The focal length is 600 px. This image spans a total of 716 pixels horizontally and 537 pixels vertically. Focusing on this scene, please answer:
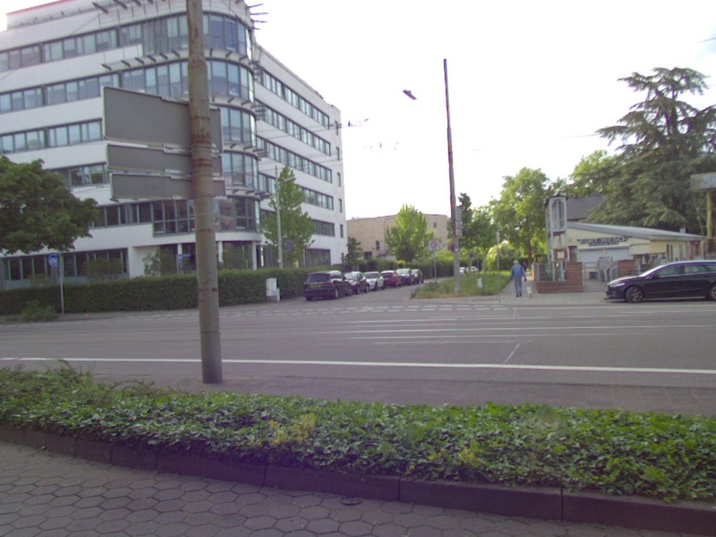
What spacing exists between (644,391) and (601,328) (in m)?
7.66

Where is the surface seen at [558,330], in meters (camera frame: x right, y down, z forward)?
(4.87, 1.47, 14.73)

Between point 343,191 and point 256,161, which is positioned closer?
point 256,161

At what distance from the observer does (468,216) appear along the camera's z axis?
1551 inches

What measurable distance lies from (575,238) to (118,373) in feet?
126

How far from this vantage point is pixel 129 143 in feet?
28.1

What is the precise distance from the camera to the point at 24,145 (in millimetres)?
44437

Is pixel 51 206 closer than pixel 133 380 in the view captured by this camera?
No

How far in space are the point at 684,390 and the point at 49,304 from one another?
114ft

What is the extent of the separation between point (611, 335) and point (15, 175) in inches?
1159

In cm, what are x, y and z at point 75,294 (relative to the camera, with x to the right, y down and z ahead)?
(-1631, 146, 3361)

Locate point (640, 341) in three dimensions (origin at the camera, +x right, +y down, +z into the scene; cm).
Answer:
(562, 143, 1215)

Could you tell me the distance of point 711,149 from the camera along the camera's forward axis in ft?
259

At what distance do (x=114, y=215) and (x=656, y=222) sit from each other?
182ft

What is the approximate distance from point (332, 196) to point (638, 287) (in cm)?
4978

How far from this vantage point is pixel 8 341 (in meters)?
20.0

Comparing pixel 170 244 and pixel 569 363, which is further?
pixel 170 244

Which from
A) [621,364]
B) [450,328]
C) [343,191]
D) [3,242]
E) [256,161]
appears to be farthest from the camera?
[343,191]

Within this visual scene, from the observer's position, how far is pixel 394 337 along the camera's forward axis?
49.3 ft

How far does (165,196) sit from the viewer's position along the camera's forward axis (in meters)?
9.03

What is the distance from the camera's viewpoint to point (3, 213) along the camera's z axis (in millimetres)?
30080

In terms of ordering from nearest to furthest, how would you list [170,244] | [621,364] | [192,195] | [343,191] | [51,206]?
[192,195]
[621,364]
[51,206]
[170,244]
[343,191]

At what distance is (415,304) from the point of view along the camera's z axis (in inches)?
1130
